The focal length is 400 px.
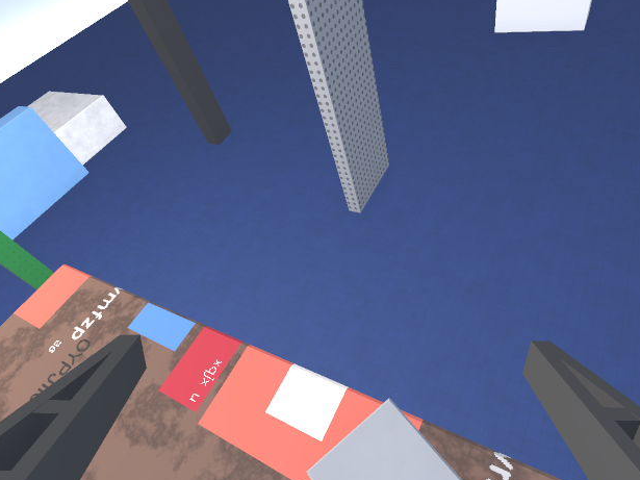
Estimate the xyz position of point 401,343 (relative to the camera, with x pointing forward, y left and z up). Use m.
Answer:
(1.117, -0.229, -0.291)

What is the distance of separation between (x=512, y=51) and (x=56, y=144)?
2.290 m

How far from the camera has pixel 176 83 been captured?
186.2 cm

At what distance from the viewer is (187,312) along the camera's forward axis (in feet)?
4.578

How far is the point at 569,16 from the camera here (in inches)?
74.01

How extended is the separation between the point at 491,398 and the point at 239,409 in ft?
3.013

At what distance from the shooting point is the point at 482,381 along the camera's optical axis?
0.992 metres

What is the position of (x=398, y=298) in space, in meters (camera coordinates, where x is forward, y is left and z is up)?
(1.214, -0.239, -0.179)

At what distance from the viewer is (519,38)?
6.562 feet

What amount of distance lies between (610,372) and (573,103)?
1.120 metres

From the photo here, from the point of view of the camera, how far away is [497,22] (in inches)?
80.64

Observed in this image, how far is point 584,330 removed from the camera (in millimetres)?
1007

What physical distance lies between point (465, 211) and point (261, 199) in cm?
81.7

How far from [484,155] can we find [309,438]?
4.984 feet

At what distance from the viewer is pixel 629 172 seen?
4.245ft

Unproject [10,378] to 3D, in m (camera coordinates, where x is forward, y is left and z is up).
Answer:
(0.286, 0.217, -0.098)

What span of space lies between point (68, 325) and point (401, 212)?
1.243 metres

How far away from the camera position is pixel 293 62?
247.3 centimetres
